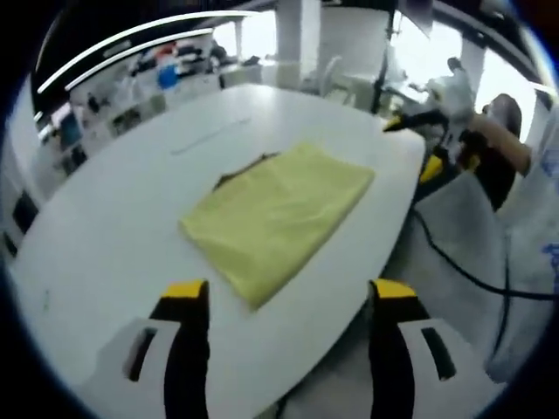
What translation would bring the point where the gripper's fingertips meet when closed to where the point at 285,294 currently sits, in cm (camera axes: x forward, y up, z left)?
(10.0, -6.8, -0.1)

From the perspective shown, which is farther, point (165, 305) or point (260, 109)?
point (260, 109)

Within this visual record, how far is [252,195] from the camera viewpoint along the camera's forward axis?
338 mm

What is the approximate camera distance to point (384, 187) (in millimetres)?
371

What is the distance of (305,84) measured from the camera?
2.12 meters

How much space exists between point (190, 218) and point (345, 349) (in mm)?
316

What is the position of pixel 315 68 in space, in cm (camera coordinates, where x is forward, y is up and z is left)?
(352.8, 324.3, -69.6)

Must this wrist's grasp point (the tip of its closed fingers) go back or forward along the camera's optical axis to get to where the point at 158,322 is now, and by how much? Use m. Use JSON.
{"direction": "back", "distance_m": 0.069}

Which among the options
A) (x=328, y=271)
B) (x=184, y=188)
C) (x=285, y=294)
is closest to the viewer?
(x=285, y=294)

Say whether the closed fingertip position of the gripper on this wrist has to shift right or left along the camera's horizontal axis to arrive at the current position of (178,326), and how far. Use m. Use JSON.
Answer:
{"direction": "left", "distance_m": 0.044}

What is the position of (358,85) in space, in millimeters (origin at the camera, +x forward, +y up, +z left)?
(1850, 1480, -899)

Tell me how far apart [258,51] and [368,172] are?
5.13 meters

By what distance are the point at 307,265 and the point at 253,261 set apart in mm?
76

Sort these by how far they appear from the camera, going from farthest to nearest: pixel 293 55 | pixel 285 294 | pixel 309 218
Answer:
pixel 293 55, pixel 309 218, pixel 285 294

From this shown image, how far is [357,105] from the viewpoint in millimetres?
2086

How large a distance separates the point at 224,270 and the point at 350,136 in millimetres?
504

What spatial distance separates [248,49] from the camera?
363.3cm

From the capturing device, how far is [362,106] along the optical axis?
2059 millimetres

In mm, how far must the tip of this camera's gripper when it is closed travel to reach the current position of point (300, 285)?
126

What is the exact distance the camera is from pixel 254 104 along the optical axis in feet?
2.38

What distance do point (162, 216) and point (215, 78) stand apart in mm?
2450

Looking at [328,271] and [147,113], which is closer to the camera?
[328,271]

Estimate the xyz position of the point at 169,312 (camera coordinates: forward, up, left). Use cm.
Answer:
(6.5, -5.1, 5.6)

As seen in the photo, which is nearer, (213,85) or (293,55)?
(213,85)

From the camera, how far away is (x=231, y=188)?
352 mm

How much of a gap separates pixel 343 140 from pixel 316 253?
36.9 cm

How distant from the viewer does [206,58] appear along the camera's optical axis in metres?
2.96
